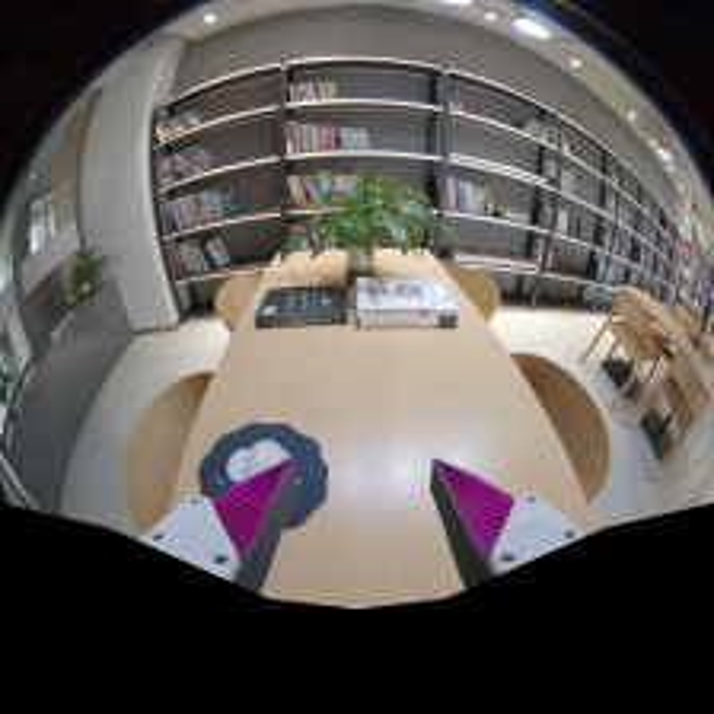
1. How far is the surface at (307, 345) from me, looking through this camera in cm? Digits only.
65
2. Depth reading at the surface at (581, 298) in cm? Digits only.
256
3. Is the surface at (329, 422) further back in the scene than the surface at (537, 336)?
no
4. dist the surface at (581, 298) to the surface at (186, 173) in cm? Digits only.
432
5. Order the surface at (355, 396) and the surface at (237, 262) by distance to the camera: which is closest?
surface at (355, 396)
6. does the surface at (186, 173) sit further than 70 cm away from the lens
yes
